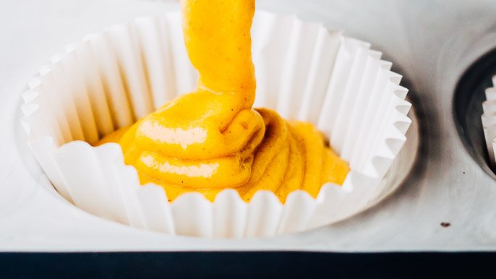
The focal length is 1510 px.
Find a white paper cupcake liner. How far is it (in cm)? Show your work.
Pixel: (165, 71)
Opposite edges: (24, 123), (410, 121)
Apparent size = √((410 − 24)² + (123 − 121)²) = 386 px
Physical size ≈ 7.1 cm
Distance from the camera = focal length × physical size / apparent size = 1510 × 7.1 / 386 = 27.8 cm
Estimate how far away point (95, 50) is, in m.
0.284
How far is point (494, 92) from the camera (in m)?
0.274
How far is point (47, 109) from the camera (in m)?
0.271
